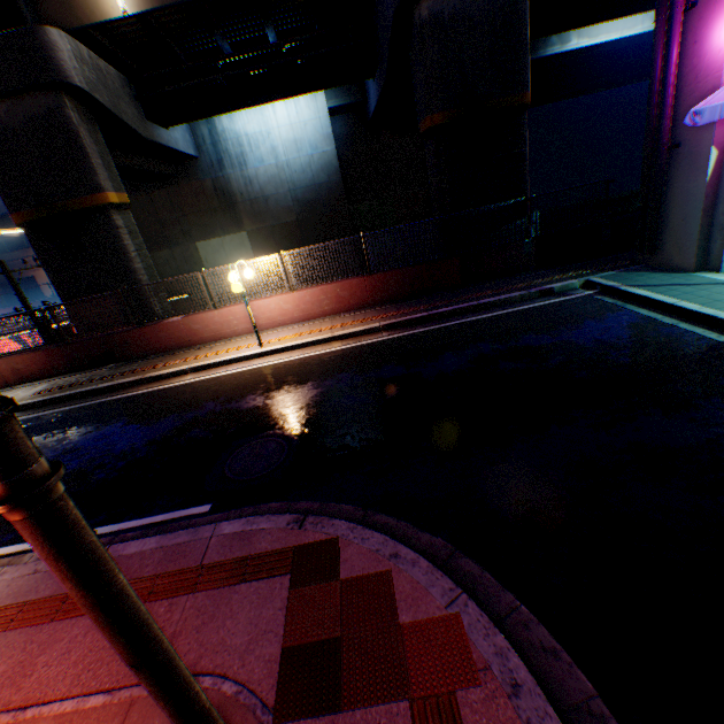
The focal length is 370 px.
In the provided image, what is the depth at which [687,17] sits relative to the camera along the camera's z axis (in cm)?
768

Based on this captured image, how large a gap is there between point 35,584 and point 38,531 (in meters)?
4.00

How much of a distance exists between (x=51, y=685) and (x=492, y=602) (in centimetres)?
388

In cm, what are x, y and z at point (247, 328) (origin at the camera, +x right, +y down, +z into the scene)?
(-373, -113, 1198)

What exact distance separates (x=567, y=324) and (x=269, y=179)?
18.0 metres

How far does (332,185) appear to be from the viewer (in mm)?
20583

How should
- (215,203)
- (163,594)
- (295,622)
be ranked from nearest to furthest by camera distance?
1. (295,622)
2. (163,594)
3. (215,203)

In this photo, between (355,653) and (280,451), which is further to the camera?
(280,451)

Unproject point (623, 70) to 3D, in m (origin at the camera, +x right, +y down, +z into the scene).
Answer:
(20.40, -22.77, 28.92)

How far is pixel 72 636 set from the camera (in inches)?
138

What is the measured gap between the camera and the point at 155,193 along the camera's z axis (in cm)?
2016

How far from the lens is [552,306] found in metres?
9.36

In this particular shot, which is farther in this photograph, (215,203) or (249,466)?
(215,203)

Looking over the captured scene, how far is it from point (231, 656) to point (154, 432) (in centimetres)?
561

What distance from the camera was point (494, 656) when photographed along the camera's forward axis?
2.68 meters

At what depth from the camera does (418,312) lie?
34.6 feet

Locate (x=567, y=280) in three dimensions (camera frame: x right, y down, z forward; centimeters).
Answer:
(571, -227, 1028)

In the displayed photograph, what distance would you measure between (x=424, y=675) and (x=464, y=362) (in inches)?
221

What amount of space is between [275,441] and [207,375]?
4720 mm

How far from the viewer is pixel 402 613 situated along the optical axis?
3.09 m

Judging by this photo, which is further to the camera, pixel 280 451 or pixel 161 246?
pixel 161 246

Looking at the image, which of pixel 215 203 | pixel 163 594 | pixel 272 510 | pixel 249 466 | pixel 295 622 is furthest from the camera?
pixel 215 203

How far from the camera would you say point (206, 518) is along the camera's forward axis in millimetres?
4903
